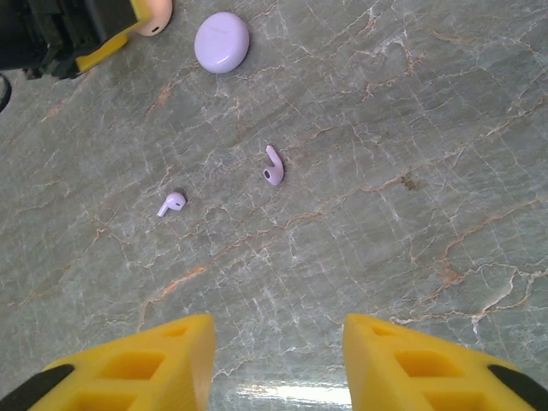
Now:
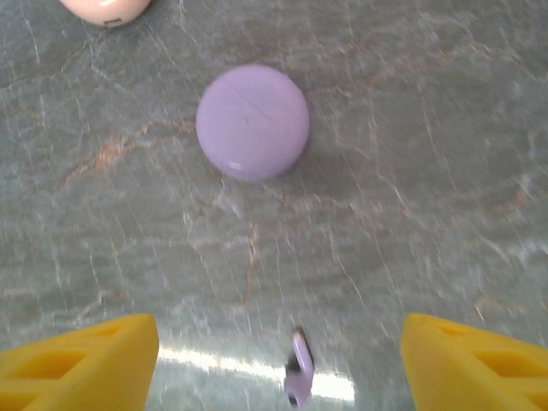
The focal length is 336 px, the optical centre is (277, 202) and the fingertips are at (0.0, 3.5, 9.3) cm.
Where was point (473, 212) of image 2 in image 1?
[347, 40]
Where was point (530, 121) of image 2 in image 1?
out of view
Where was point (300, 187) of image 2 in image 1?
[254, 68]
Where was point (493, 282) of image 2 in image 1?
[371, 72]
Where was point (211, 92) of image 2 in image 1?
[199, 32]
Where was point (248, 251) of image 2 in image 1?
[236, 112]
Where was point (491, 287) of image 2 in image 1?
[370, 75]
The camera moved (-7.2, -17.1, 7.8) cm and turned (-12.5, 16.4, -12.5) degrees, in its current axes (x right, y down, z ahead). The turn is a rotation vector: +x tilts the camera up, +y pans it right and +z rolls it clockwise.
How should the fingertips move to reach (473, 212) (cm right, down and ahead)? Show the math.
Same point in image 1: (347, 40)
Lens distortion: small
Without the rotation = (347, 40) rotated by (12.5, -16.4, 12.5) degrees = (298, -43)
Disparity in y = -43 - 212 = -255 px
Pixels from centre = -43 - 202 = -245 px
Depth = (focal length × move down - pixels from centre × move ahead) / disparity = (336 × (-17.1) - (-245) × 7.8) / (-255) = (-5745.6 - (-1911)) / (-255) = -3834.6 / (-255) = 15.0 cm
Right of the camera = (x - centre x) × depth / focal length = (473 - 277) × 15.0 / 336 = 8.8 cm
Down from the camera = (y - centre y) × depth / focal length = (212 - 202) × 15.0 / 336 = 0.4 cm
From the fingertips = (right, down, depth) - fingertips = (8.8, 0.4, 15.0) - (0.0, 3.5, 9.3) = (8.8, -3.1, 5.7) cm
Between the fingers? no
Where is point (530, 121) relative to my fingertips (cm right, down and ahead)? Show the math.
Same point in image 1: out of view, so can't triangulate
Depth by eye ≈ 14.3 cm
Right of the camera = (x - centre x) × depth / focal length = (530 - 277) × 14.3 / 336 = 10.8 cm
Down from the camera = (y - centre y) × depth / focal length = (121 - 202) × 14.3 / 336 = -3.4 cm
From the fingertips = (right, down, depth) - fingertips = (10.8, -3.4, 14.3) - (0.0, 3.5, 9.3) = (10.8, -6.9, 5.0) cm
Between the fingers? no
